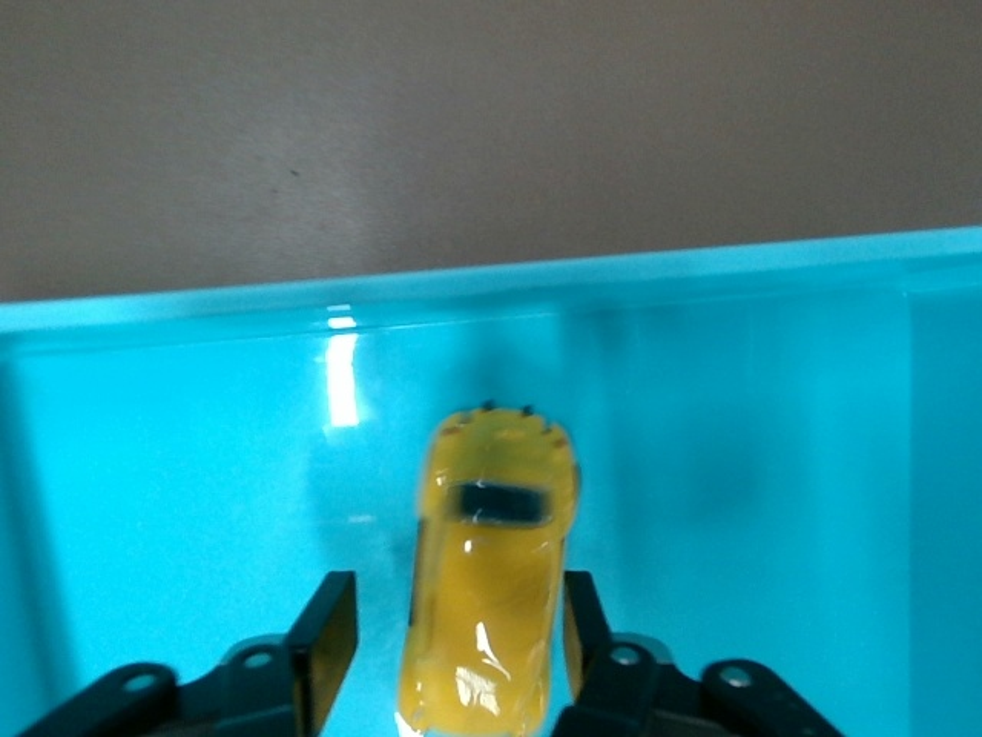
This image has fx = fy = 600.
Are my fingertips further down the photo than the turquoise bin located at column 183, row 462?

yes

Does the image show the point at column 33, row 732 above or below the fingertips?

below

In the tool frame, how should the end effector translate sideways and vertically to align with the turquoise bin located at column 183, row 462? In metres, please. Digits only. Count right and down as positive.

(-0.089, -0.032)

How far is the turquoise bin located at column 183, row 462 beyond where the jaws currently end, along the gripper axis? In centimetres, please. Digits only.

2.6

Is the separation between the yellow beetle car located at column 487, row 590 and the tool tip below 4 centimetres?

yes

